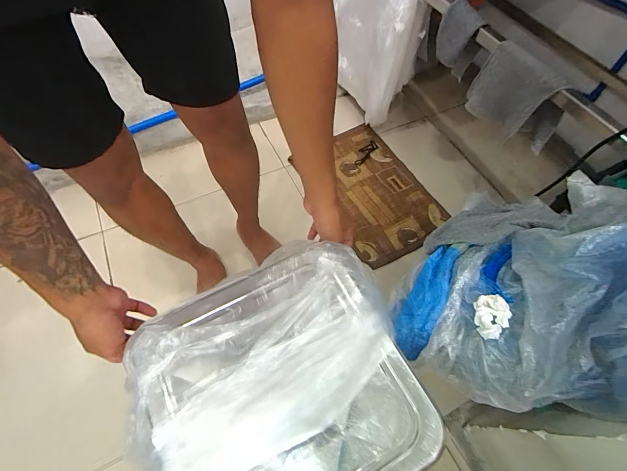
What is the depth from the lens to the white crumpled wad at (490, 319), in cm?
44.9
